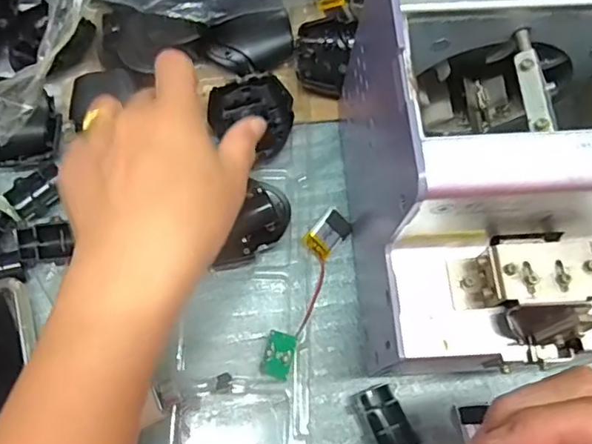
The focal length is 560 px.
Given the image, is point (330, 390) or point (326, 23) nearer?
point (330, 390)

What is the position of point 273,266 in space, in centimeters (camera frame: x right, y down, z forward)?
(-1.5, 2.8, 34.9)

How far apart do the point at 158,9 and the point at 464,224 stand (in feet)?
0.70

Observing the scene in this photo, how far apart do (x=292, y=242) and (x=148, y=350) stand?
140 millimetres

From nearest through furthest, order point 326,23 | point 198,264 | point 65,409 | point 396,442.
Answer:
point 65,409, point 198,264, point 396,442, point 326,23

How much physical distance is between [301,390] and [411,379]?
2.57 inches

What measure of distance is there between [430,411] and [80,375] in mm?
201

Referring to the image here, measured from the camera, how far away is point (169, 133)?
262 mm

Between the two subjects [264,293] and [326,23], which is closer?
[264,293]

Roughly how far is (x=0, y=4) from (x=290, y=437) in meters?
0.36

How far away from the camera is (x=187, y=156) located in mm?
260

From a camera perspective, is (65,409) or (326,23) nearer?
(65,409)

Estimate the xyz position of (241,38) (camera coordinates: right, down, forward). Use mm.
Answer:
(-38, -124, 383)

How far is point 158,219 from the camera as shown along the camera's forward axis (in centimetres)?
24.4

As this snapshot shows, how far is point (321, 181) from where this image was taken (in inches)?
14.80

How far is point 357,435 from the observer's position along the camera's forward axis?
0.32 meters

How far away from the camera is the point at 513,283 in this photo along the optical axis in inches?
9.99

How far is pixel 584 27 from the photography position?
0.890 feet

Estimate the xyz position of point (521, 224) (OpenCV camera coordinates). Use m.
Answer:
(0.109, 0.002, 0.285)

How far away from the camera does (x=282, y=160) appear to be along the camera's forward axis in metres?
0.37

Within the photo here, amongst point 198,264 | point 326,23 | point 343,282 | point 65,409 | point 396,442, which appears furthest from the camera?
point 326,23

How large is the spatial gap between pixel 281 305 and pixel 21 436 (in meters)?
0.17

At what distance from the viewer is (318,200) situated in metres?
0.37
